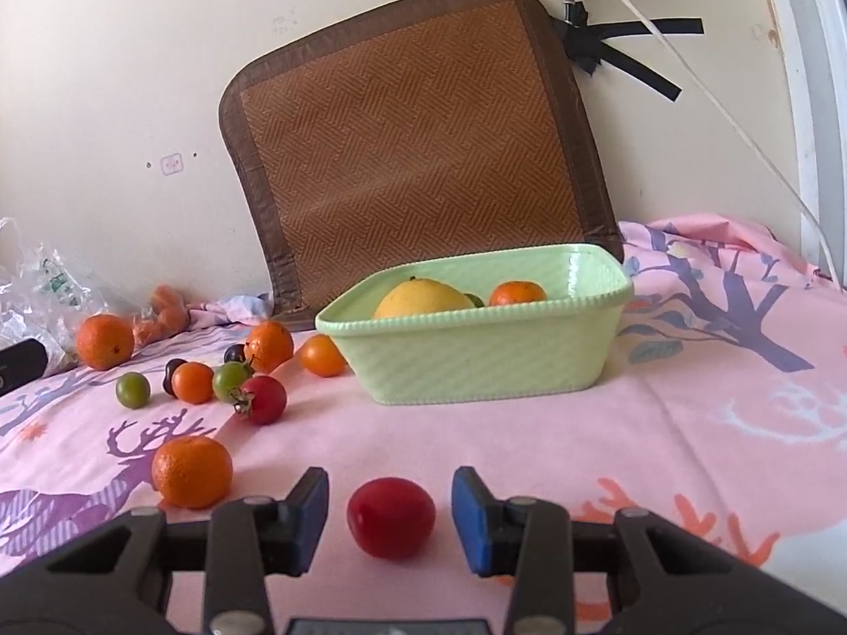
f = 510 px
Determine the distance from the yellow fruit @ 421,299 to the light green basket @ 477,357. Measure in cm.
Approximately 4.5 cm.
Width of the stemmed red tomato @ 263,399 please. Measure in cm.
Approximately 3.1 cm.
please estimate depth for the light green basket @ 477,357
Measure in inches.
Approximately 10.0 in.
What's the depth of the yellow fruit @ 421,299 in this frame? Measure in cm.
Approximately 27.0 cm.
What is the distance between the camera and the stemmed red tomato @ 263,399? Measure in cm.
Approximately 28.8 cm.
